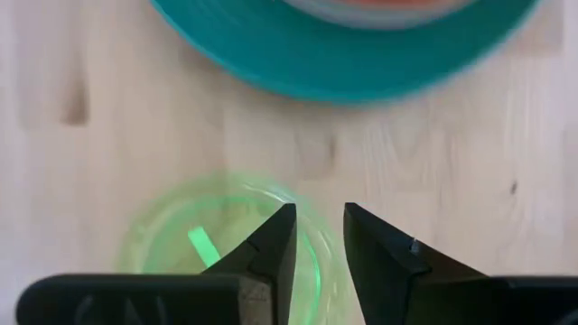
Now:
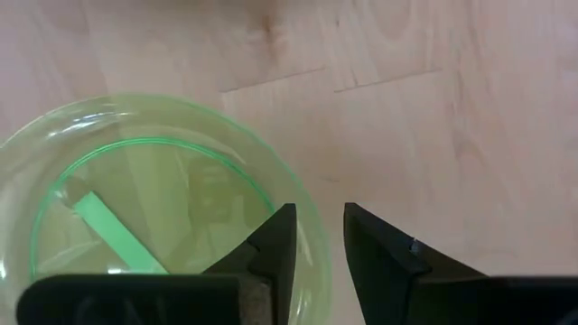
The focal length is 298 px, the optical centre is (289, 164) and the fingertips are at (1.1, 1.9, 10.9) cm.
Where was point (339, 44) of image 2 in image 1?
[371, 162]
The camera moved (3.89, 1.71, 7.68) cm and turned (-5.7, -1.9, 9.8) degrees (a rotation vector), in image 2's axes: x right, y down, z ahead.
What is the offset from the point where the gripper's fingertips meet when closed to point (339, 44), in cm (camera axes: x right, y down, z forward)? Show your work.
Match in image 1: (371, 162)
Lens distortion: small
Without the rotation = (371, 162) rotated by (5.7, 1.9, -9.8) degrees = (378, 117)
Disparity in y = 117 − 44 = 73 px
Pixels from centre = 117 − 164 = -47 px
Depth = (focal length × move down − pixels from centre × move ahead) ÷ disparity = (298 × 1.71 − (-47) × 7.68) ÷ 73 = (509.58 − (-360.96)) ÷ 73 = 870.54 ÷ 73 = 11.9 cm
Right of the camera = (x − centre x) × depth ÷ focal length = (339 − 289) × 11.9 ÷ 298 = 2.0 cm
Down from the camera = (y − centre y) × depth ÷ focal length = (44 − 164) × 11.9 ÷ 298 = -4.8 cm
From the fingertips = (right, down, depth) − fingertips = (2.0, -4.8, 11.9) − (1.1, 1.9, 10.9) = (0.9, -6.7, 1.0) cm
Would the fingertips close on that exact spot? no
